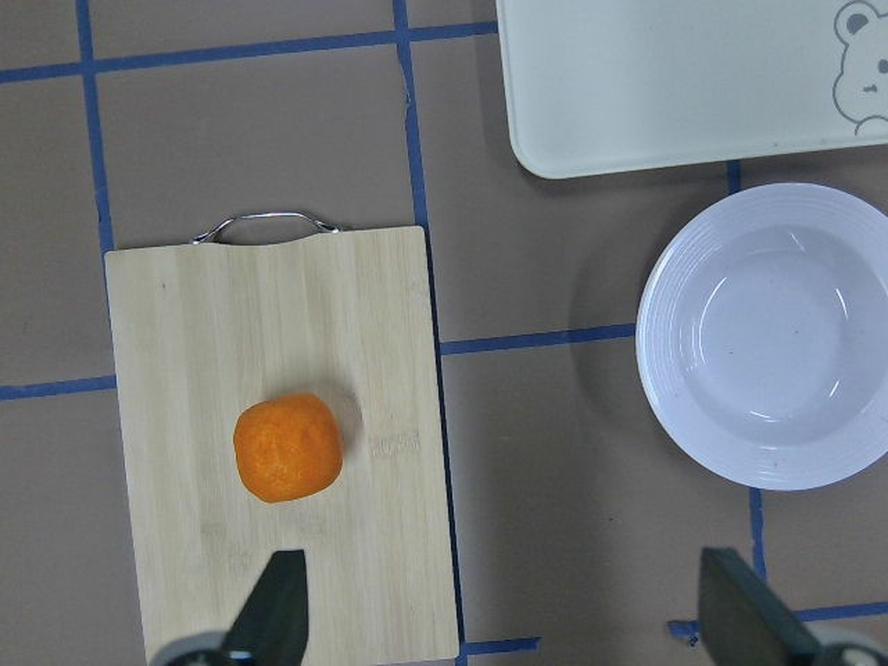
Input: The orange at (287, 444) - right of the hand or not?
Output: no
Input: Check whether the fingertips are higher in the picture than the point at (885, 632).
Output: yes
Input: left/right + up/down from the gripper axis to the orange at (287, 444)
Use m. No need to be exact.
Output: 0.12 metres left / 0.04 metres down
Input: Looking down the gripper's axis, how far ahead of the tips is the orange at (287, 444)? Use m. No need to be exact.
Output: around 0.27 metres
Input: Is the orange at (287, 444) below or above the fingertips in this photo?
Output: above
